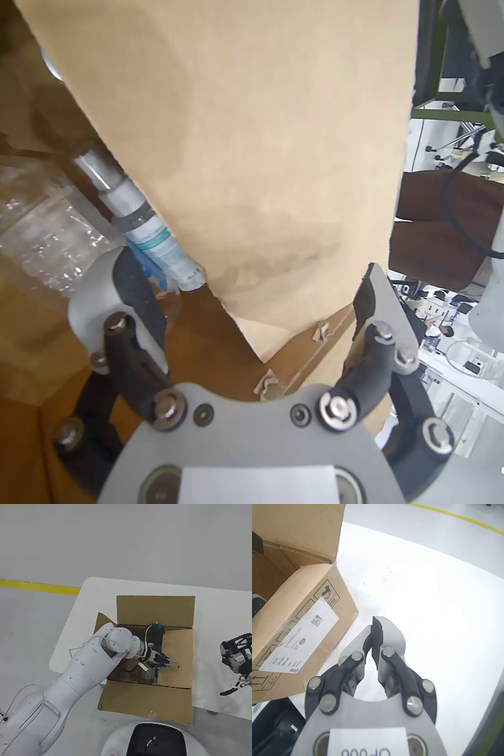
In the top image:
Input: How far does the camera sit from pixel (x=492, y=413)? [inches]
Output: Around 126.2in.
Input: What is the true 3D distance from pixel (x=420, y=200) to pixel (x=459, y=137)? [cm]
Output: roughly 277.1cm
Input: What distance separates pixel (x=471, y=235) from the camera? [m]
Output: 0.627m, roughly.
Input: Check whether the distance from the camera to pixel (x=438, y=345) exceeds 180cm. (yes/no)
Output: yes
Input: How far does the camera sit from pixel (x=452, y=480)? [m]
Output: It's roughly 2.747m from the lens.
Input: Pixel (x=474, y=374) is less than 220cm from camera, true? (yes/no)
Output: no
